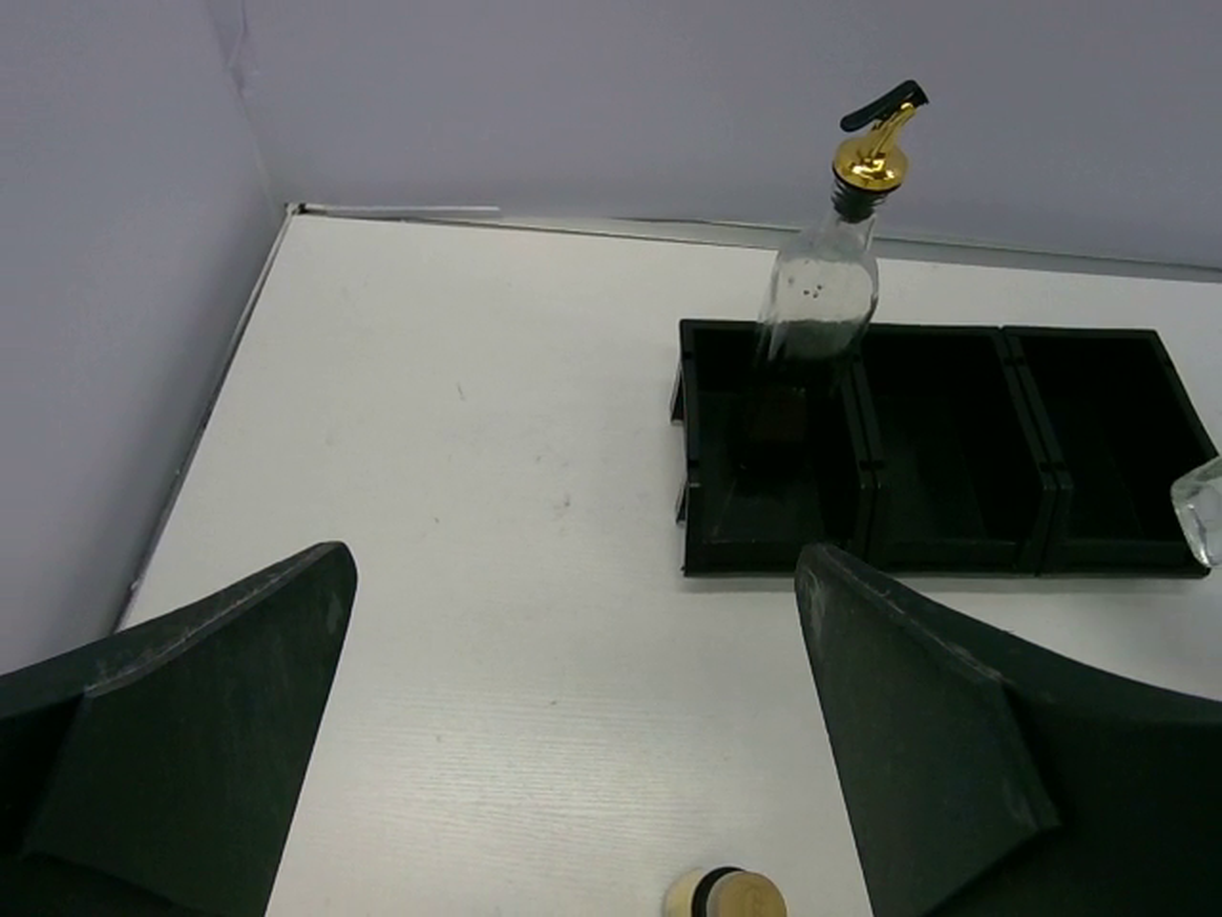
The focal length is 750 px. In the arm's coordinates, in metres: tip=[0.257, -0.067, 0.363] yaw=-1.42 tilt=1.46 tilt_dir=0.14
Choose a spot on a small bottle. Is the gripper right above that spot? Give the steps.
Small bottle: at (821, 300)
Going straight down, the gripper lands at: (569, 820)
Offset right in the image ≈ 0.133 m
Offset up in the image ≈ 0.238 m
Image right, in the arm's axes = (cos(yaw), sin(yaw)) = (cos(-1.42), sin(-1.42)) = (0.150, -0.989)
Image up, in the arm's axes = (-sin(yaw), cos(yaw)) = (0.989, 0.150)
Move = offset right * image right + offset up * image up = 0.133 * (0.150, -0.989) + 0.238 * (0.989, 0.150) = (0.255, -0.096) m
Target = tip + move = (0.257, -0.067) + (0.255, -0.096) = (0.512, -0.163) m
Length of the move = sqrt(0.255^2 + (-0.096)^2) = 0.272 m
Lined up (within 0.02 m)? 0.272 >= 0.02, so no
